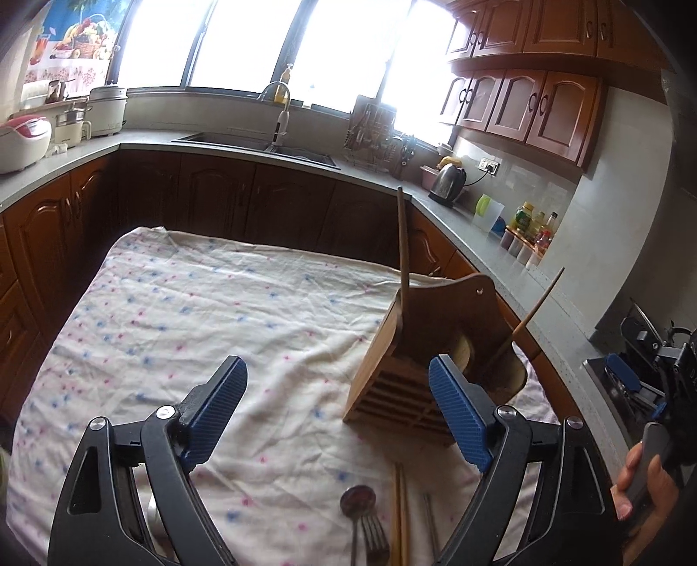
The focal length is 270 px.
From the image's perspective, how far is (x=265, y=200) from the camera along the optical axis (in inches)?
43.96

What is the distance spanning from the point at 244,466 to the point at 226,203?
3.684 feet

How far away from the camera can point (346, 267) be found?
1.633 ft

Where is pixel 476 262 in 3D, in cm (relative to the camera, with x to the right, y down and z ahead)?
(42.4, -6.9, 72.6)

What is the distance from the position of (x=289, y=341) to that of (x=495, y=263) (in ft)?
2.35

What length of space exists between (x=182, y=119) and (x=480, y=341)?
184.7 centimetres

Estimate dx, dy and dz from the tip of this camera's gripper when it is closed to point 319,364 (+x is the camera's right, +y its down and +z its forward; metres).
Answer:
(-0.019, 0.061, 0.188)

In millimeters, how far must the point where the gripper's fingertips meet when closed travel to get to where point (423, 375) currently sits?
113

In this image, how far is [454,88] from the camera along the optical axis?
1.26 metres

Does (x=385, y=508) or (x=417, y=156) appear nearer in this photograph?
(x=385, y=508)

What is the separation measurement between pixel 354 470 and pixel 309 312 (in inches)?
9.02

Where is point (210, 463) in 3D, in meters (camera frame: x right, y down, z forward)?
(-0.110, 0.157, 0.181)

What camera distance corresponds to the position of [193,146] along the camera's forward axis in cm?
90.3

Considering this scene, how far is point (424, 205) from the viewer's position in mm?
1077

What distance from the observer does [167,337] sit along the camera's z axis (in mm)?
272

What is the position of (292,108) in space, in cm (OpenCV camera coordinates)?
(-24.8, -104.2, 132.1)

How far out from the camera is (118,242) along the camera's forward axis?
1.179 feet

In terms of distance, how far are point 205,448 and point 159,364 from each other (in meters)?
0.23

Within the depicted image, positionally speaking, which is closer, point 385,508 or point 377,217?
point 385,508

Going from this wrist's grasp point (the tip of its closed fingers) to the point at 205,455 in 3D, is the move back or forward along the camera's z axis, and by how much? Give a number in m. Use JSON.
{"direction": "back", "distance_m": 0.062}

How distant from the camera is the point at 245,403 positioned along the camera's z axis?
244 mm

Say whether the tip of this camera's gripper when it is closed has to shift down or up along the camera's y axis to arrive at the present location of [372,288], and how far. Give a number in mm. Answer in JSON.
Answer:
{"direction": "up", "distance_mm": 31}

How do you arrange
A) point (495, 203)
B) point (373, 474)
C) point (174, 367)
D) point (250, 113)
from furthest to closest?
point (250, 113) → point (495, 203) → point (174, 367) → point (373, 474)

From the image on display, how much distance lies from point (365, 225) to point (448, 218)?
1.297 ft

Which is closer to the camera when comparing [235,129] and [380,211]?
[380,211]

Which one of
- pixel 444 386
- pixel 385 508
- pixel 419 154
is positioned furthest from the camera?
pixel 419 154

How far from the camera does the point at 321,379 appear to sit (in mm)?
302
